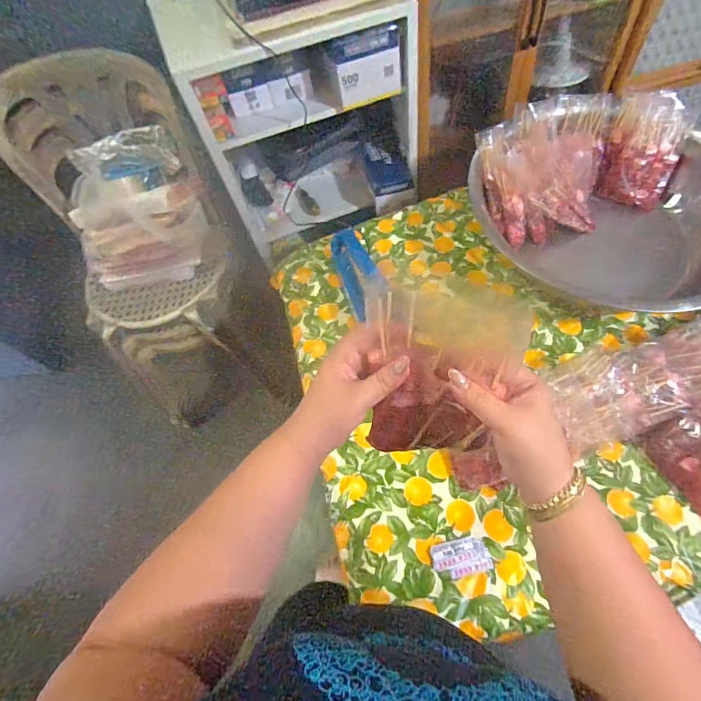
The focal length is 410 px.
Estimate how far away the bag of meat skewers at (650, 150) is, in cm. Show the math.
Edge pixels: (664, 91), (624, 205)
Real span ≈ 28.8 cm
Apparent span = √((664 - 624)² + (205 - 91)²) = 121 px
Depth = focal length · real span / apparent span = 410 · 28.8 / 121 = 97.6 cm
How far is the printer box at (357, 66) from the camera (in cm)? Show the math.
Edge pixels: (323, 62), (401, 40)
Real span ≈ 18.1 cm
Apparent span = √((401 - 323)² + (62 - 40)²) = 81 px
Depth = focal length · real span / apparent span = 410 · 18.1 / 81 = 91.6 cm
